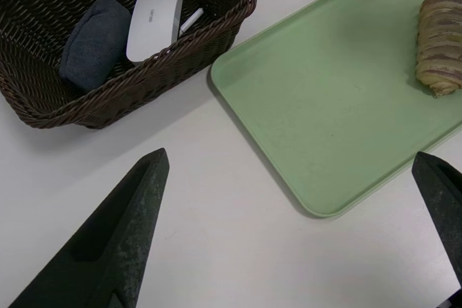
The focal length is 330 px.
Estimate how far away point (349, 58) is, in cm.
45.7
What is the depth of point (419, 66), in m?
0.423
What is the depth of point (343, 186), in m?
0.403
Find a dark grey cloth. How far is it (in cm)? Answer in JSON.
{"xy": [94, 49], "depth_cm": 41.2}
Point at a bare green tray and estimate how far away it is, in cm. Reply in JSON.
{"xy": [338, 113], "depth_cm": 43.3}
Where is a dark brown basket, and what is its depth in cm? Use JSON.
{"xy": [23, 19], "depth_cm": 41.0}
